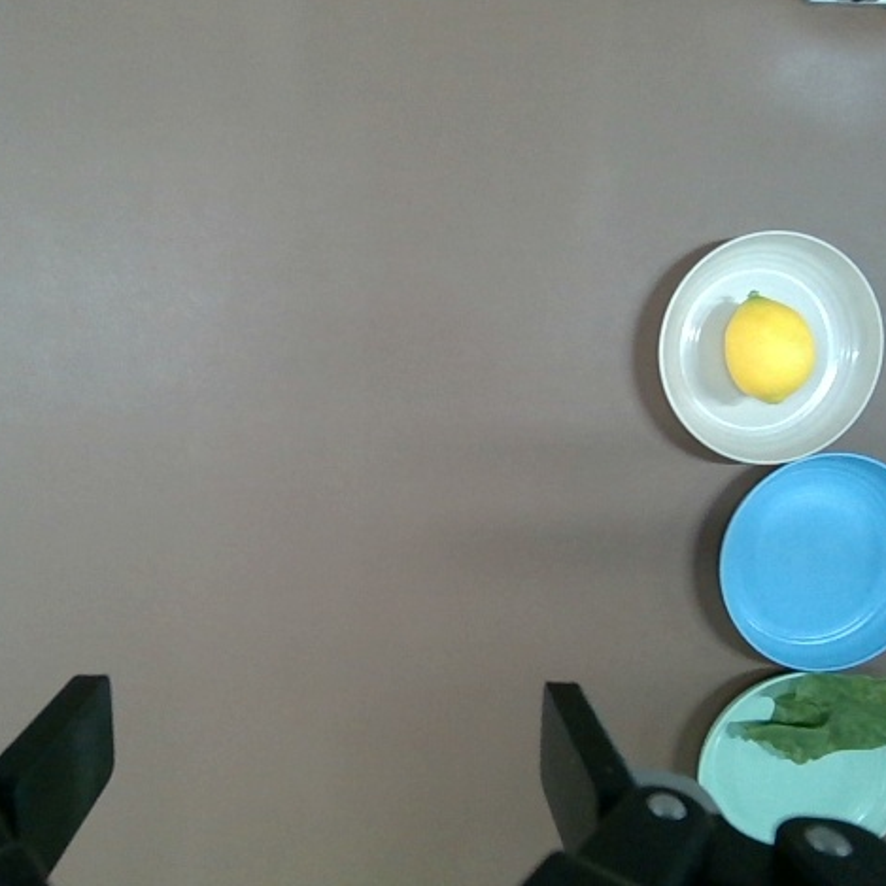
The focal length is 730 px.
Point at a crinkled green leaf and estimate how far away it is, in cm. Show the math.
Pixel: (828, 715)
Edge pixels: (815, 675), (831, 753)
Apparent size = √((831 − 815)² + (753 − 675)²) = 80 px
True size ≈ 7.6 cm
Depth = focal length × true size ÷ apparent size = 730 × 7.6 ÷ 80 = 69.3 cm
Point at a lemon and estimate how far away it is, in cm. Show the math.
Pixel: (769, 339)
Edge pixels: (749, 393), (788, 307)
Apparent size = √((788 − 749)² + (393 − 307)²) = 94 px
True size ≈ 7.3 cm
Depth = focal length × true size ÷ apparent size = 730 × 7.3 ÷ 94 = 56.7 cm
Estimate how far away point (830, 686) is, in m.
0.66
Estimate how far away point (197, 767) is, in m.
0.65
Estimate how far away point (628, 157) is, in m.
0.62
